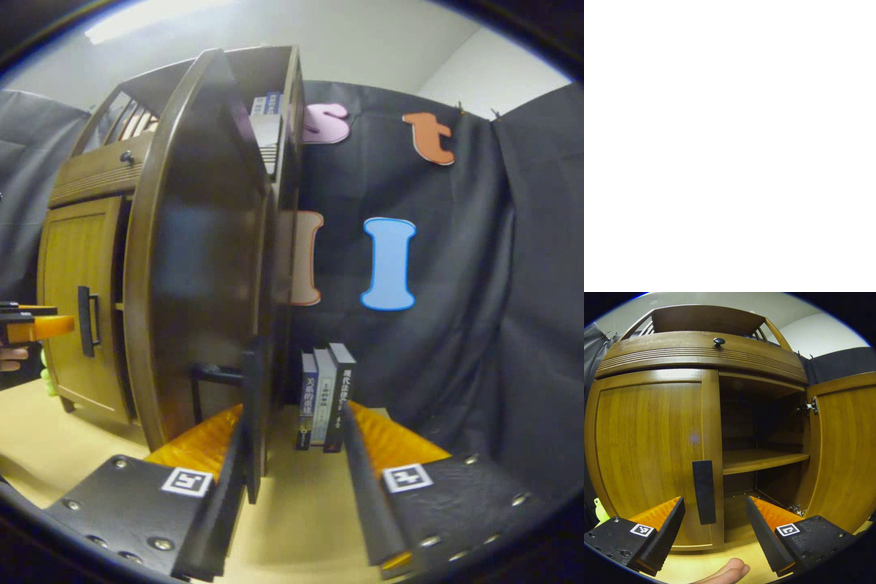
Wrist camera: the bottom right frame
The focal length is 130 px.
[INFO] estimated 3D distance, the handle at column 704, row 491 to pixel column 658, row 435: 12.7 centimeters
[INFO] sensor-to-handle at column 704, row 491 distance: 19.0 centimeters
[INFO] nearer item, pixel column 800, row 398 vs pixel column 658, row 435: pixel column 658, row 435
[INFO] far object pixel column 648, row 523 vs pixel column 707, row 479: pixel column 707, row 479
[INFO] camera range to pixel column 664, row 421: 18.4 centimeters
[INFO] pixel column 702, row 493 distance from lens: 18.9 centimeters
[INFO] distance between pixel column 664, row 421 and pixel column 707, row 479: 12.4 centimeters
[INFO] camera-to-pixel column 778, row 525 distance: 7.9 centimeters
